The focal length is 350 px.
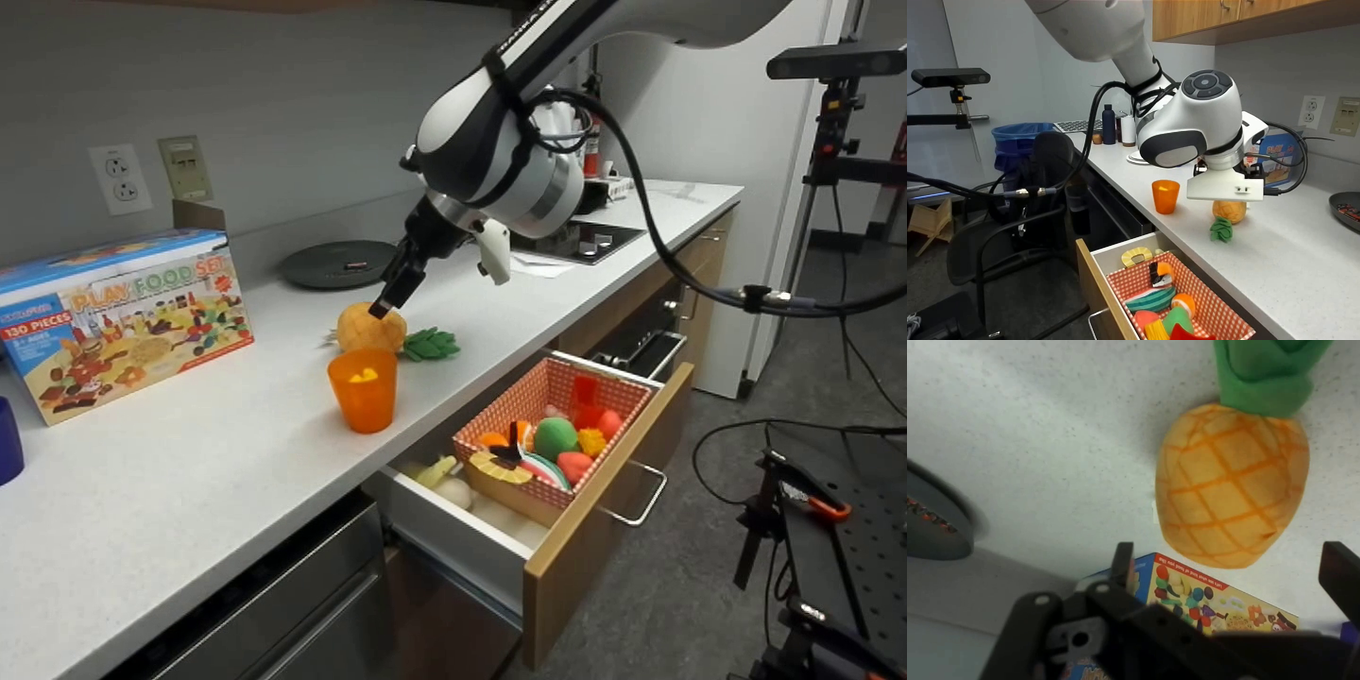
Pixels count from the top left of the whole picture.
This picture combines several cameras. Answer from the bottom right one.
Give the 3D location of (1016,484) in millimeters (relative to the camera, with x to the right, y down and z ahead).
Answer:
(-105, -23, 319)

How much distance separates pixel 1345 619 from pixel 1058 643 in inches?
19.81

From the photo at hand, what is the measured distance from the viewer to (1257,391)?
0.484 ft

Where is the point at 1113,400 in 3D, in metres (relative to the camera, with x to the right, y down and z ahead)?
(-0.012, -0.065, 0.207)

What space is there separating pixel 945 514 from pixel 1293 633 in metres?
0.325

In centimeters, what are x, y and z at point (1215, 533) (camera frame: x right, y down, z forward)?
(4.1, 1.2, 17.2)

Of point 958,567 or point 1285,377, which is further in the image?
point 958,567

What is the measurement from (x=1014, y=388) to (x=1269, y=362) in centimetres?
14.9

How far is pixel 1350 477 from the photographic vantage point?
0.221m

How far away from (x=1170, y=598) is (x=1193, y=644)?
0.327 meters

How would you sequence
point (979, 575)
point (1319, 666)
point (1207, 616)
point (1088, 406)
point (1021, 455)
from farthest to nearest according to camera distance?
point (979, 575)
point (1207, 616)
point (1021, 455)
point (1088, 406)
point (1319, 666)

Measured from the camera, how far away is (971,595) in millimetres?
501

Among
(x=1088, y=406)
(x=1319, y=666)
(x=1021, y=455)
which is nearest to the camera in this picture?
(x=1319, y=666)

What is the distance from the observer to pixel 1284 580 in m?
0.393

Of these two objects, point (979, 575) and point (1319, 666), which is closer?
point (1319, 666)

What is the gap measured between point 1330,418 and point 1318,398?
1.7 centimetres

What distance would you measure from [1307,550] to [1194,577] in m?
0.144

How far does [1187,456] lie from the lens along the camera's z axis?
16.9 cm

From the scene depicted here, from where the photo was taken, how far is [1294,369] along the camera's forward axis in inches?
5.48

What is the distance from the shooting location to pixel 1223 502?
0.164m

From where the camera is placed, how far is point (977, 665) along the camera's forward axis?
1.617ft

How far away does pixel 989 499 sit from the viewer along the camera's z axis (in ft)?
1.160
